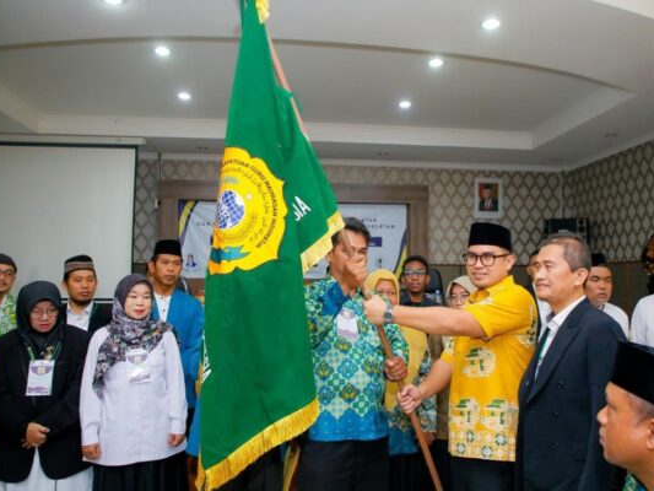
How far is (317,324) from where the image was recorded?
7.07 ft

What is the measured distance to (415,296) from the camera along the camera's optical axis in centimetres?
447

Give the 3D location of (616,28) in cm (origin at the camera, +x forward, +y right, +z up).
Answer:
(388, 195, 146)

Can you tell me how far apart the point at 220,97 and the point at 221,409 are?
4.64 metres

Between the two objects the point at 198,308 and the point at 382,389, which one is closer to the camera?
the point at 382,389

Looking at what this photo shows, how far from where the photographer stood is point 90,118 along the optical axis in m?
6.69

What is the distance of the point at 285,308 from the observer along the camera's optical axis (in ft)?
6.05

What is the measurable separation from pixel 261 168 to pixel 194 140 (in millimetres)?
5228

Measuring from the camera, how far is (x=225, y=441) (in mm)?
1786

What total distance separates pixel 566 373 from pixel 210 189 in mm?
6128

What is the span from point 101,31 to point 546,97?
4030mm

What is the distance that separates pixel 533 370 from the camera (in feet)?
6.79

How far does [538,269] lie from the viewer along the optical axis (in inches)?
83.7

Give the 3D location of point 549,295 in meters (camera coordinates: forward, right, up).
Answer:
(2.08, 0.80, -0.18)

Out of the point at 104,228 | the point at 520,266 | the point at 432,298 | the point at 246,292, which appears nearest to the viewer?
the point at 246,292

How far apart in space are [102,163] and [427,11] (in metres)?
4.38

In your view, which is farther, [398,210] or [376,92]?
[398,210]

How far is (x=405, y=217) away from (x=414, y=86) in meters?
2.51

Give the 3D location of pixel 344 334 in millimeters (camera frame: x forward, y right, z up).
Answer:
(2178, 64, -327)

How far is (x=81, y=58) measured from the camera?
5.07 metres

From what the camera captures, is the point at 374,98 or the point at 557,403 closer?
the point at 557,403

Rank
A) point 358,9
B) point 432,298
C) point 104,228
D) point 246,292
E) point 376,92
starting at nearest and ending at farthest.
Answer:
1. point 246,292
2. point 358,9
3. point 432,298
4. point 376,92
5. point 104,228

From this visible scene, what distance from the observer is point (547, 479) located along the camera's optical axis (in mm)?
1909
